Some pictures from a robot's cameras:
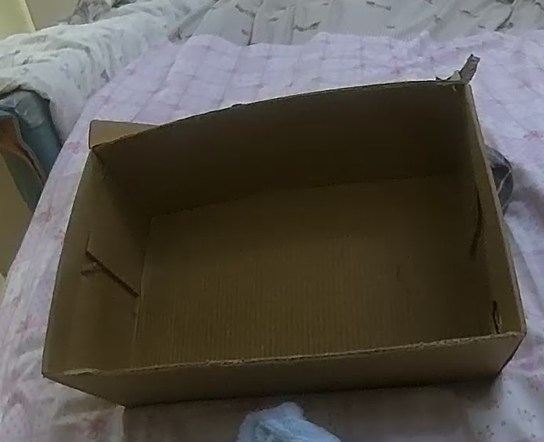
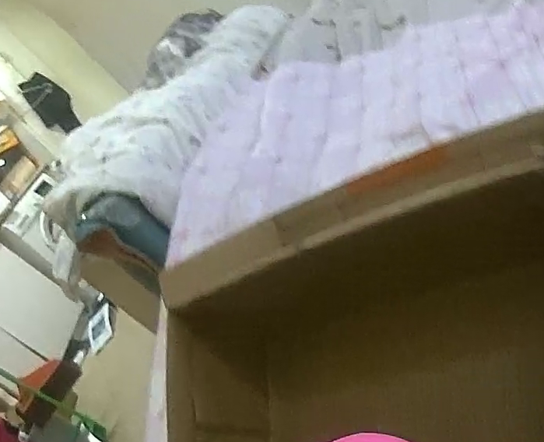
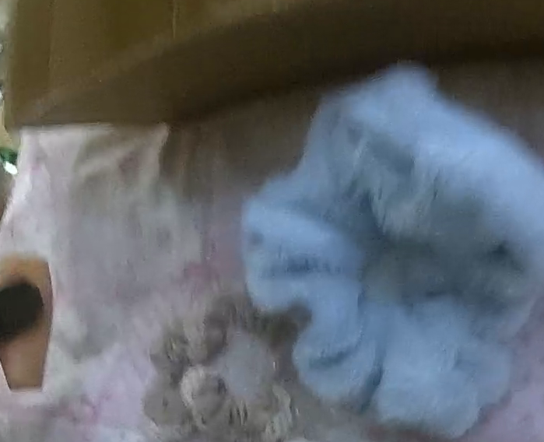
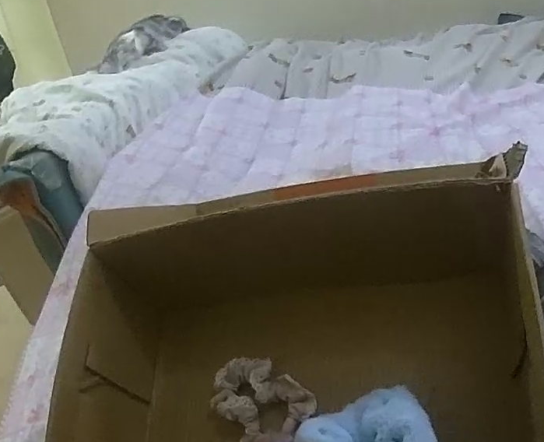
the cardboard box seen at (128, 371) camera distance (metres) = 0.330
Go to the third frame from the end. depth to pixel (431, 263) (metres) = 0.276
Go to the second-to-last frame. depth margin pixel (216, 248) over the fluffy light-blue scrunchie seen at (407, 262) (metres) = 0.075
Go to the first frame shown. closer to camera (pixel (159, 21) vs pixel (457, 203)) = pixel (457, 203)
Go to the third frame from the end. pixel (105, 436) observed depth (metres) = 1.643
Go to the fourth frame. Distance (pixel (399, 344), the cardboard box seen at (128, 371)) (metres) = 0.197
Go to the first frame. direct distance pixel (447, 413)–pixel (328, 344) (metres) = 0.099
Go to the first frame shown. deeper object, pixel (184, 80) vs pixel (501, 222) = pixel (184, 80)
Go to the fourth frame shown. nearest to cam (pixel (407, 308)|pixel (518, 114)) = pixel (407, 308)
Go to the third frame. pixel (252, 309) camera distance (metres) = 0.169
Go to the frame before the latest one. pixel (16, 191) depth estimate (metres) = 0.349
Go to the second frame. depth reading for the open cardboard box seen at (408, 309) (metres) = 0.317
